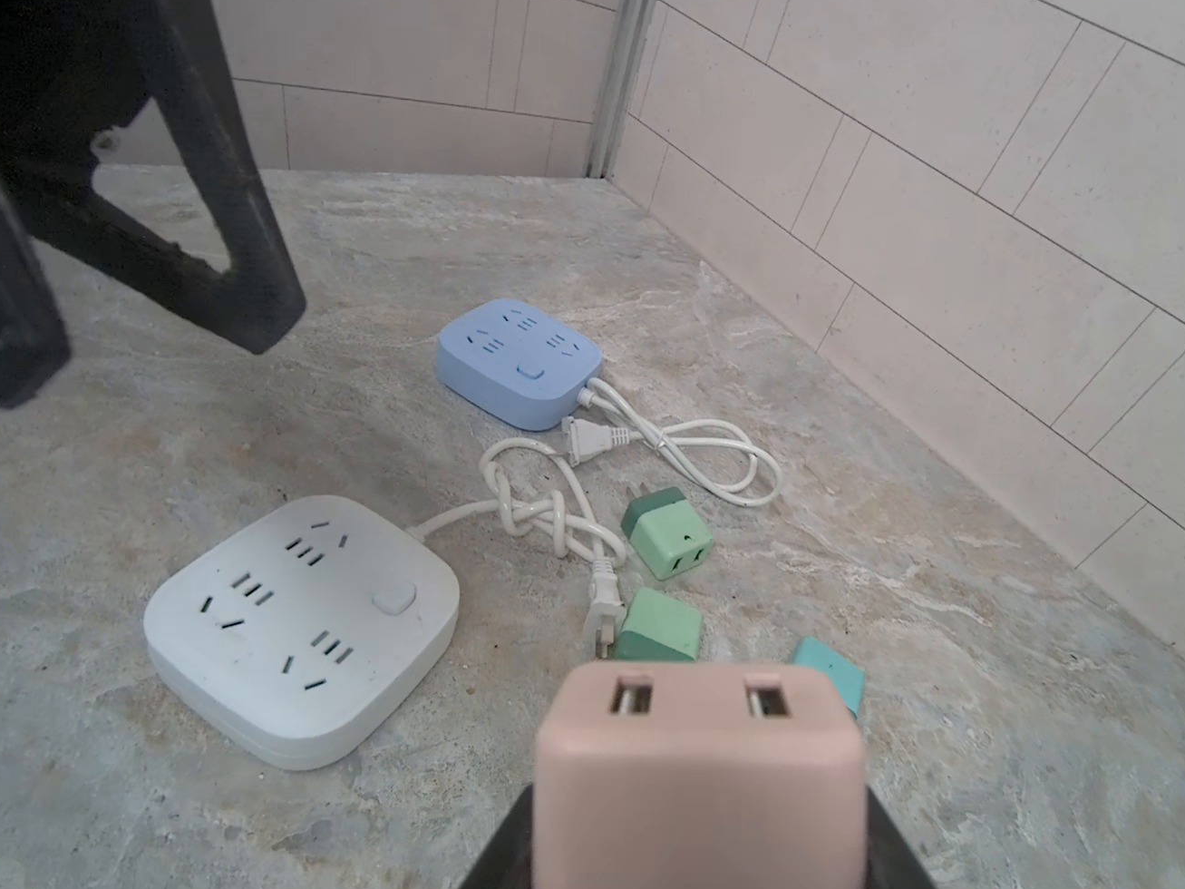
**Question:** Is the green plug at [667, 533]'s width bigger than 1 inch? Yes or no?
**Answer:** yes

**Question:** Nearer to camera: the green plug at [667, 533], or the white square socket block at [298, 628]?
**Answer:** the white square socket block

